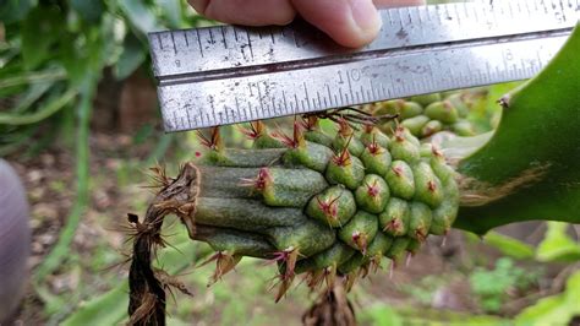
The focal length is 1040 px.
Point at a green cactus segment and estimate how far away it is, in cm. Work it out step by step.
Location: (326, 199)
Edges: (193, 218), (455, 181)
Size in pixels = √((455 − 193)² + (218 − 181)²) = 265 px
True size ≈ 7.0 cm
Distance from the camera = focal length × true size / size in pixels = 1040 × 7.0 / 265 = 27.5 cm
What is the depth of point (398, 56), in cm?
30.3
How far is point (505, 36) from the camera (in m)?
0.31
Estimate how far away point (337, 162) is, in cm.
27.4
